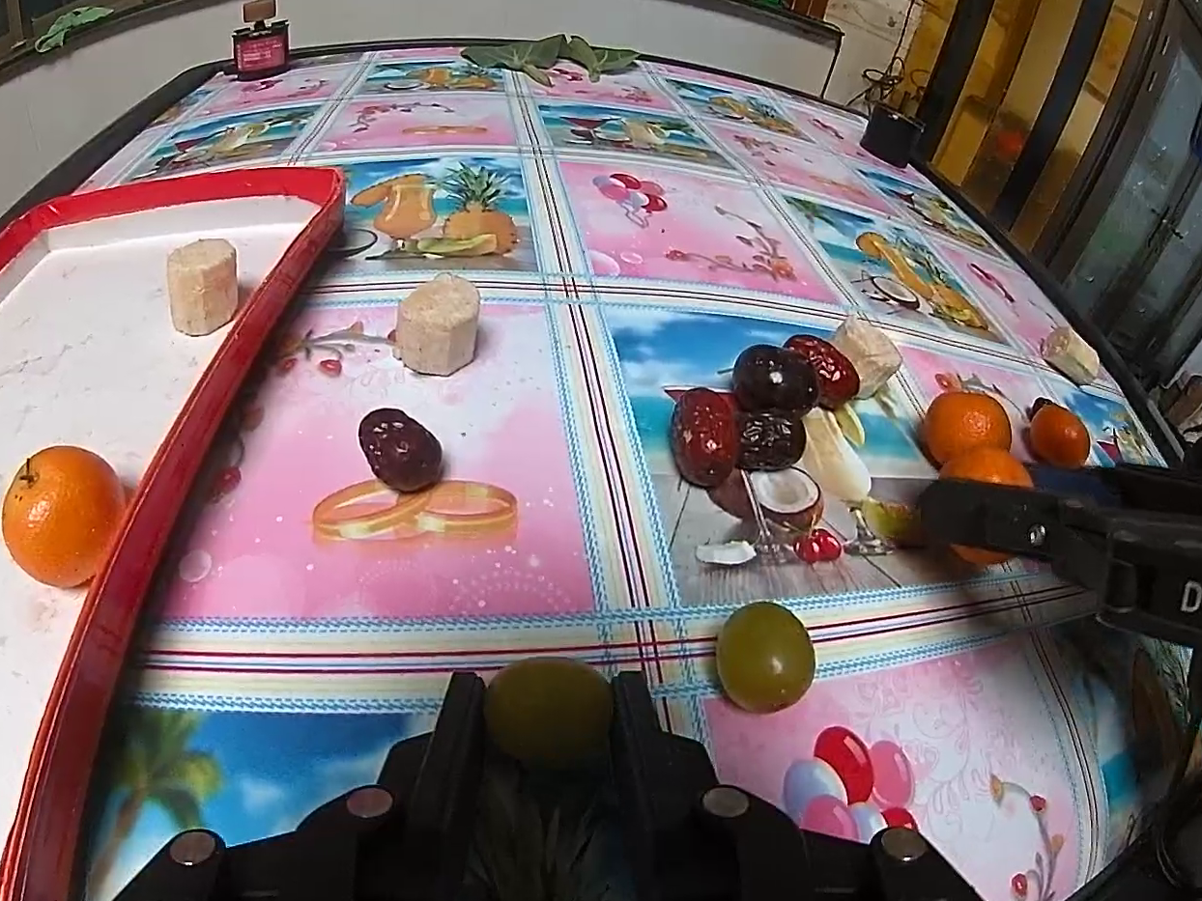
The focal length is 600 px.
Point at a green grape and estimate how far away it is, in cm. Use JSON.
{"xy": [547, 712], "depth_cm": 11.1}
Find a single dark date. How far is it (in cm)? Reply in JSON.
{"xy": [399, 448], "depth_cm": 14.7}
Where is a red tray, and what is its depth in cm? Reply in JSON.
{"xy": [217, 366], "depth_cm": 13.9}
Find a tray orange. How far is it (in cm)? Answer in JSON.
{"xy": [64, 515], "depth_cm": 10.8}
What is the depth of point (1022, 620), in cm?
15.8
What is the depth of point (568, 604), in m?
0.145
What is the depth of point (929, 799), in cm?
12.2
